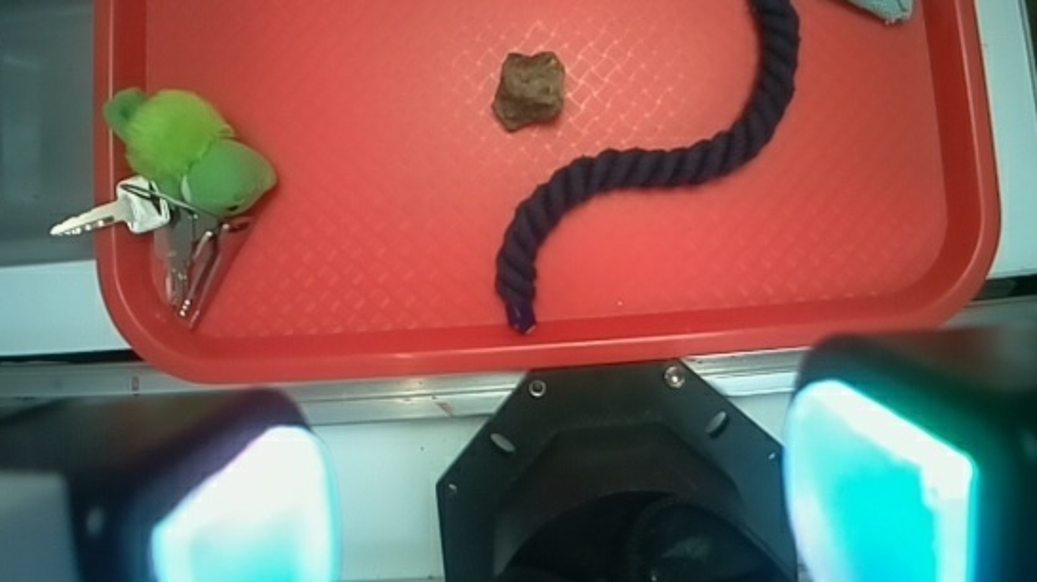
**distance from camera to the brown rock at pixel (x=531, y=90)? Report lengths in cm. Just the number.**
28.5

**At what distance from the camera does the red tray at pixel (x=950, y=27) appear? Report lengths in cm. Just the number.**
28.8

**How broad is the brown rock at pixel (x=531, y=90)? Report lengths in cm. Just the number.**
3.1

